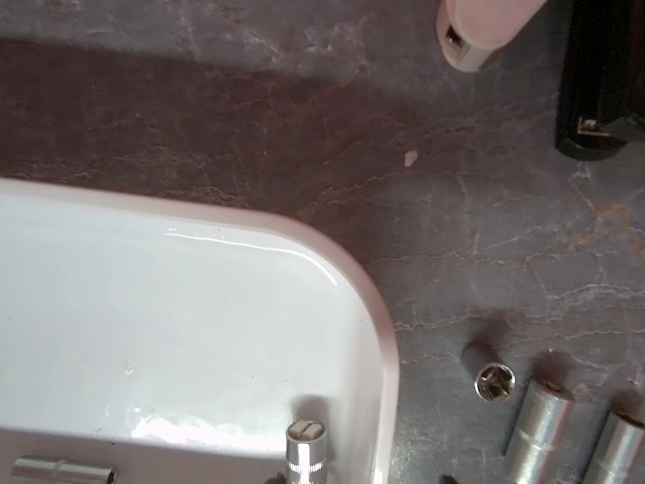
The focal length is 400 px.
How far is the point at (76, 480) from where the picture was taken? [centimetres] 19.8 cm
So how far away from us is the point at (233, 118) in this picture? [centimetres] 18.8 cm
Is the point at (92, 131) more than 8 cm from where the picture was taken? Yes
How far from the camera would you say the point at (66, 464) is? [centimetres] 20.1 cm
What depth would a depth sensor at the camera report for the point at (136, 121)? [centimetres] 19.2 cm
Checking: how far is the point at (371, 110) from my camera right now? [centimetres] 18.3 cm
